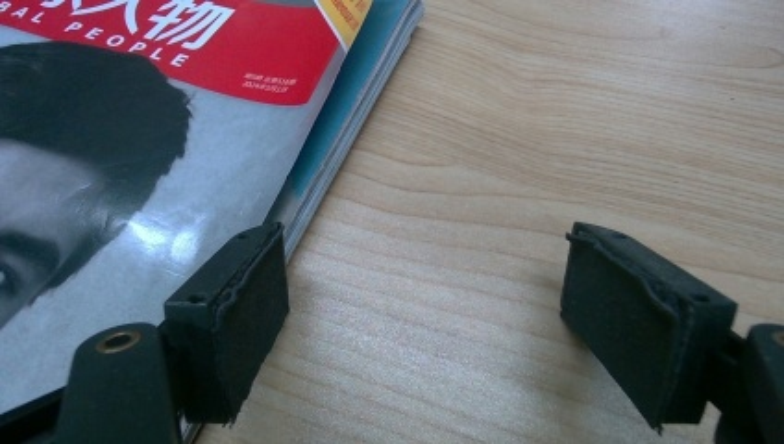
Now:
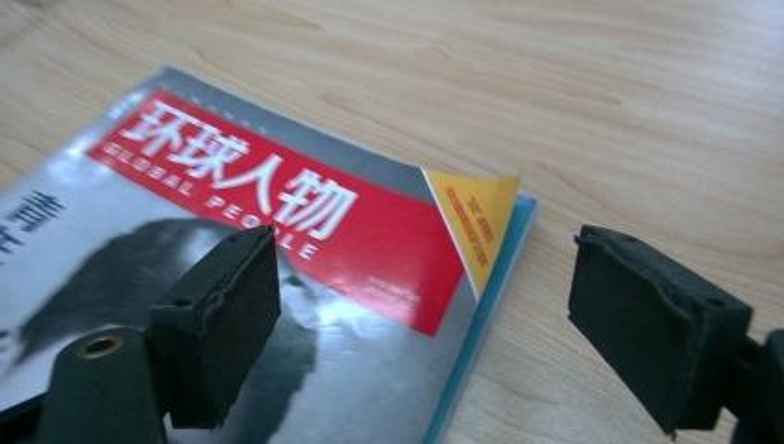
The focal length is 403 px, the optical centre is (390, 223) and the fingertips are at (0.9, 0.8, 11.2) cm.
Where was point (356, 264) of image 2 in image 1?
[231, 65]
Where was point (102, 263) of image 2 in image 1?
out of view
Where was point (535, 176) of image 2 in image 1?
out of view
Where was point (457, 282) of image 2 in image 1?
[332, 54]
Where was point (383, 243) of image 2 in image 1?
[260, 44]
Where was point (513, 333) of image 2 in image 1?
[399, 115]
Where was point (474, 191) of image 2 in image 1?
out of view
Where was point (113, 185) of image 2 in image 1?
out of view
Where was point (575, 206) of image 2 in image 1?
[465, 12]
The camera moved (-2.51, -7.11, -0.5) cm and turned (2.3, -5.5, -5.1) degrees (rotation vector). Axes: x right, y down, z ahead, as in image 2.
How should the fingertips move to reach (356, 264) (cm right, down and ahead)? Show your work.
Same point in image 1: (231, 65)
Lens distortion: small
Corrected for the turn = (231, 65) rotated by (-2.3, 5.5, 5.1) degrees = (289, 77)
Shift in y = 77 - 264 = -187 px
Pixels from centre = 77 - 223 = -146 px
Depth = (focal length × move down - pixels from centre × move ahead) / shift = (403 × (-7.11) - (-146) × (-0.5)) / (-187) = (-2865.33 - 73) / (-187) = -2938.33 / (-187) = 15.7 cm
Right of the camera = (x - centre x) × depth / focal length = (356 - 390) × 15.7 / 403 = -1.3 cm
Down from the camera = (y - centre y) × depth / focal length = (264 - 223) × 15.7 / 403 = 1.6 cm
Offset = (right, down, depth) - fingertips = (-1.3, 1.6, 15.7) - (0.9, 0.8, 11.2) = (-2.2, 0.8, 4.5) cm
Between the fingers? no
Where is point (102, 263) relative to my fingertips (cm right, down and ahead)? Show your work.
Same point in image 1: out of view, so can't triangulate
Depth ≈ 15.8 cm
Right of the camera = (x - centre x) × depth / focal length = (102 - 390) × 15.8 / 403 = -11.3 cm
Down from the camera = (y - centre y) × depth / focal length = (263 - 223) × 15.8 / 403 = 1.6 cm
Offset = (right, down, depth) - fingertips = (-11.3, 1.6, 15.8) - (0.9, 0.8, 11.2) = (-12.2, 0.8, 4.6) cm
Between the fingers? no
